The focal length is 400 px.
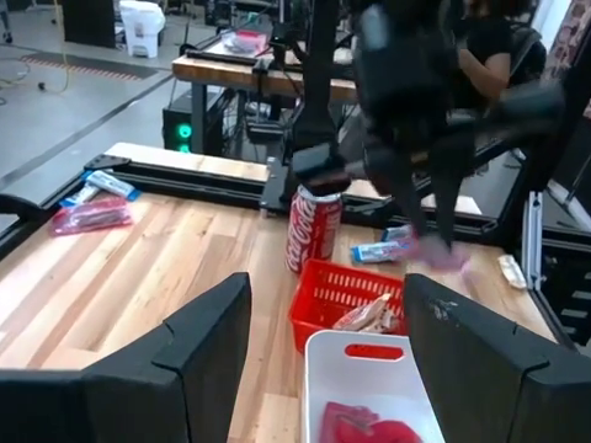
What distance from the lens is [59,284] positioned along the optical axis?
0.485m

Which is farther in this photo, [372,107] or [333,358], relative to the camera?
[333,358]

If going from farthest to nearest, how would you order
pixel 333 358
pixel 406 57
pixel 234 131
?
pixel 234 131, pixel 333 358, pixel 406 57

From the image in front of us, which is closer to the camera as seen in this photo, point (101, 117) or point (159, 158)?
point (159, 158)

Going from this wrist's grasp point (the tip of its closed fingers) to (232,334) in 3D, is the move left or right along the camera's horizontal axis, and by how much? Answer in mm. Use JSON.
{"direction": "left", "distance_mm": 23}

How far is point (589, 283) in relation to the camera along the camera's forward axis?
0.677 m

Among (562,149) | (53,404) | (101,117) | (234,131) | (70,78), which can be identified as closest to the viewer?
(53,404)

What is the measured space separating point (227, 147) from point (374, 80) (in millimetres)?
2500

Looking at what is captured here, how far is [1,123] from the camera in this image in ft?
9.851

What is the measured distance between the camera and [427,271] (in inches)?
23.65

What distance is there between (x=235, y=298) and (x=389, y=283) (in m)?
0.425

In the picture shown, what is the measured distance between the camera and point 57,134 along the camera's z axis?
2.960 m

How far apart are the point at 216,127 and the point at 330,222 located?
1.967m

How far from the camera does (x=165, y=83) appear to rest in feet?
14.477

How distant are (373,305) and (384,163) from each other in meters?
0.240

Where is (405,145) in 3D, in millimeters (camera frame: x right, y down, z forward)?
(74, -51, 269)

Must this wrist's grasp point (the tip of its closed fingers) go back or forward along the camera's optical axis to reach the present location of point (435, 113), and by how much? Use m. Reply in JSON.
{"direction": "forward", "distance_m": 0.152}

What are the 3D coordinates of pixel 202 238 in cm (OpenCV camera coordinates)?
(-14.1, 2.5, 60.4)

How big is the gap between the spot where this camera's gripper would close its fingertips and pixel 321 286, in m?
0.400

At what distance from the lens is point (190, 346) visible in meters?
0.065

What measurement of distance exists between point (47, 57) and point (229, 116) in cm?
326.5

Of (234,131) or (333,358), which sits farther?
(234,131)

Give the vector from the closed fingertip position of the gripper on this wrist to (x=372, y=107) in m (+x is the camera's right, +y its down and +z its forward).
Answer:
(0.038, -0.091, 0.141)

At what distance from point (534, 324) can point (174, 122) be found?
2.093 meters

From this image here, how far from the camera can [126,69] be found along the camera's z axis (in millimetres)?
4667

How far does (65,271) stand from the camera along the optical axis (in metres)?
0.507

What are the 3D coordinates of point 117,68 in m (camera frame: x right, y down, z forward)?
(-2.089, -1.799, 4.670)
